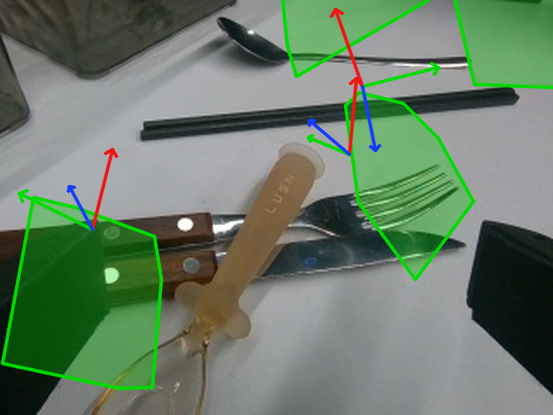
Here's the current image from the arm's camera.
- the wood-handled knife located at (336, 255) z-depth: 15.1 centimetres
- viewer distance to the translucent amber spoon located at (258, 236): 13.6 centimetres
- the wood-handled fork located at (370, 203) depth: 17.7 centimetres
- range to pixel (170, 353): 11.8 centimetres
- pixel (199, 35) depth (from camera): 24.8 centimetres
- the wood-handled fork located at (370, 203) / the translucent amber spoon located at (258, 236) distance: 6.6 centimetres
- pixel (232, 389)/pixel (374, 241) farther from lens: pixel (374, 241)
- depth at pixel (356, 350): 13.3 centimetres
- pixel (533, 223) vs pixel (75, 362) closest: pixel (75, 362)
